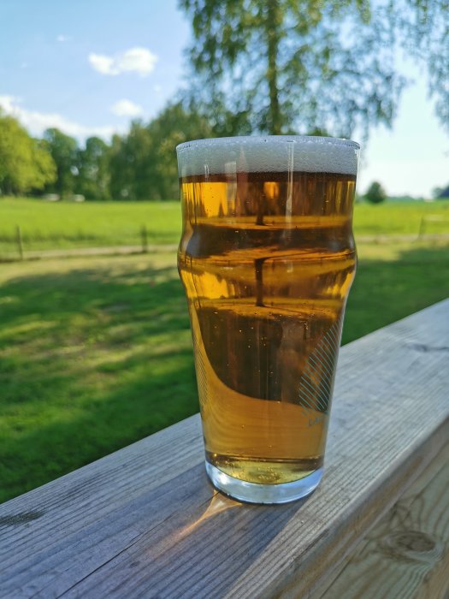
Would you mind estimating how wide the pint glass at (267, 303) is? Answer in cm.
6.8 cm wide.
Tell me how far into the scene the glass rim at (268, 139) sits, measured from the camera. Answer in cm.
30.4 cm.
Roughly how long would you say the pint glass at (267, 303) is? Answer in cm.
Estimated 15.8 cm.
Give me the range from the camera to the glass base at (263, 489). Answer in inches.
Depth: 12.8 in.
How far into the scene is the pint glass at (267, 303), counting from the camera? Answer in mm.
That's 312 mm.
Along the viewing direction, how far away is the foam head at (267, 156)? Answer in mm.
It's about 302 mm away.
